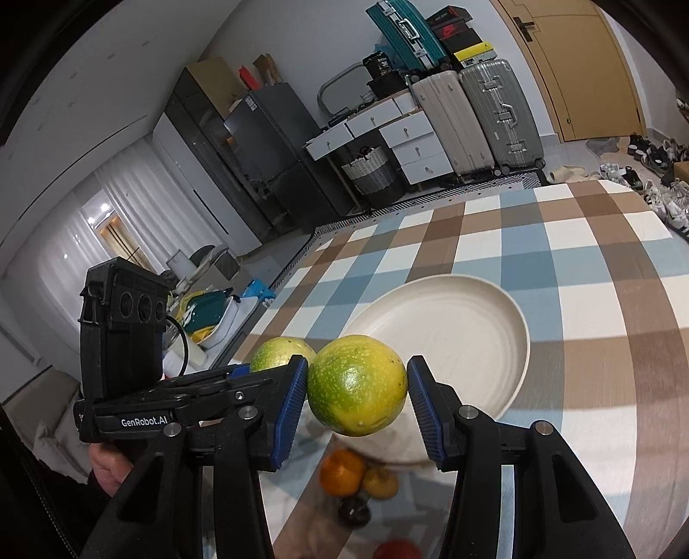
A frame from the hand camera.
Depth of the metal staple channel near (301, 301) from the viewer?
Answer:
Not found.
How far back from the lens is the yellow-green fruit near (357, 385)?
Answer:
0.102 metres.
